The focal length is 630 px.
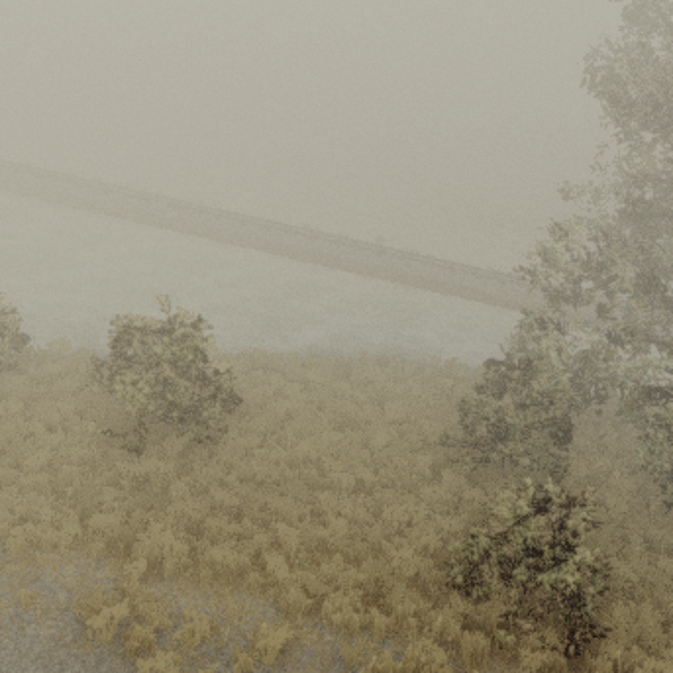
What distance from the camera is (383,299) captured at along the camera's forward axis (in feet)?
103

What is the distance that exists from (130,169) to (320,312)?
33589 millimetres

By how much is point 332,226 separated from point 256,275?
16.8 m

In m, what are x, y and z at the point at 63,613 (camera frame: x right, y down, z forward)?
(-4.21, 4.16, 10.72)

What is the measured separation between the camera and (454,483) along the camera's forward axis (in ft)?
52.8

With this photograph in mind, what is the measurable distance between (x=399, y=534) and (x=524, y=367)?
5.30 metres

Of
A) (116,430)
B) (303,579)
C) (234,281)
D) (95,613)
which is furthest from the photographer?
(234,281)

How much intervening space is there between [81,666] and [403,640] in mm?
5096

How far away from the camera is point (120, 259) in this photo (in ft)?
95.1

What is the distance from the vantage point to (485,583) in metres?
12.4

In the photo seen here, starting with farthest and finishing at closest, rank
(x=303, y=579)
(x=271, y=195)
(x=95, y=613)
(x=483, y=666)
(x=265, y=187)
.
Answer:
1. (x=265, y=187)
2. (x=271, y=195)
3. (x=303, y=579)
4. (x=483, y=666)
5. (x=95, y=613)

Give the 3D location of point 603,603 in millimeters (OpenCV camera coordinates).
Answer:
(5502, 5318, 13837)

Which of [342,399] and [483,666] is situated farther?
[342,399]

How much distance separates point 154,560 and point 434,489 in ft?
21.1

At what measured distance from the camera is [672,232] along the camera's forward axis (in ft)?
57.5

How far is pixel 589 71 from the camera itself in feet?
51.5

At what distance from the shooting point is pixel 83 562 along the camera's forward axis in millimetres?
11832

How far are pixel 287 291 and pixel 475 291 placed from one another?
1139 cm

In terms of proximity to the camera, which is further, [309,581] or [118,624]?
[309,581]

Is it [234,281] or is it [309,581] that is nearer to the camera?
[309,581]

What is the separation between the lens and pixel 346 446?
1665 cm
